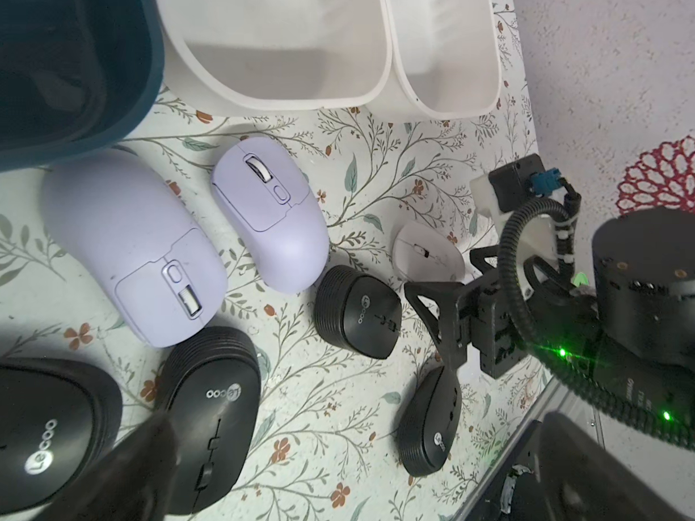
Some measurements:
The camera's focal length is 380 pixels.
Scanning the image column by column from left to right, which do you reach first, the black mouse located at (425, 428) or the black mice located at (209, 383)?
the black mice
If the wrist camera rolled 180 degrees about its lens axis, on which side of the black mice would the black mouse located at (425, 428) appear, right or left?
left
If the frame stays fixed, which way must the picture move to put the white mouse located at (114, 215) in the centre, right or left?
right
